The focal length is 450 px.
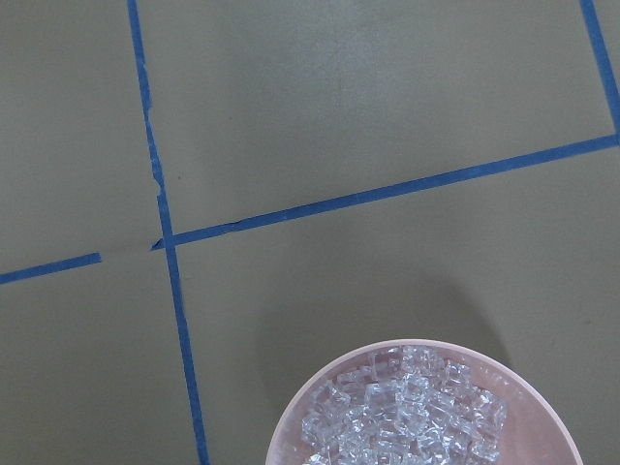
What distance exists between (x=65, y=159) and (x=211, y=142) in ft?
0.507

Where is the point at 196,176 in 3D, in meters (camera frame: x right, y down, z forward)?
(-0.109, -0.052, 0.426)

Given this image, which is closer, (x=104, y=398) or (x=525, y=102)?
(x=525, y=102)

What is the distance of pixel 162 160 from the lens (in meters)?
0.433

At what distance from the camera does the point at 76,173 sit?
0.447 meters

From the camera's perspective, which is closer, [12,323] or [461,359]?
[461,359]

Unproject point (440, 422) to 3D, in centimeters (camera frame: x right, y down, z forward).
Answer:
(9.6, 14.2, 33.2)

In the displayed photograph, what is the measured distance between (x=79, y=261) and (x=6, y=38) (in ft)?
0.837

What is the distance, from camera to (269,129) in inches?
16.45

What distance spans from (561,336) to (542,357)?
0.90 inches

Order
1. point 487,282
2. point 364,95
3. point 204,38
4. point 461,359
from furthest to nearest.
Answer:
point 204,38 > point 364,95 > point 487,282 > point 461,359

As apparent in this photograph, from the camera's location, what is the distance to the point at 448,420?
1.089 ft

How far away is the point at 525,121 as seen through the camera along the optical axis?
1.253 ft

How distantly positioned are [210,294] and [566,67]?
37.0 cm

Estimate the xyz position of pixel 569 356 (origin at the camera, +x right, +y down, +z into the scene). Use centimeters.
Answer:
(21.0, 10.2, 36.4)

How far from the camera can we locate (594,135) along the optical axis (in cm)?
37.2

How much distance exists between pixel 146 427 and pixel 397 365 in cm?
24.9

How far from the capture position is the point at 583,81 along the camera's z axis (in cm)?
37.7

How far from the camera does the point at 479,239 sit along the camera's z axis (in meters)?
0.382

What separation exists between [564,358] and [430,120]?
8.97 inches

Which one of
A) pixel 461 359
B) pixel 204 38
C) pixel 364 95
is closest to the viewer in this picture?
pixel 461 359

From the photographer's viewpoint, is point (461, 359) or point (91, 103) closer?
point (461, 359)

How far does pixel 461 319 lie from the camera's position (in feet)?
1.244
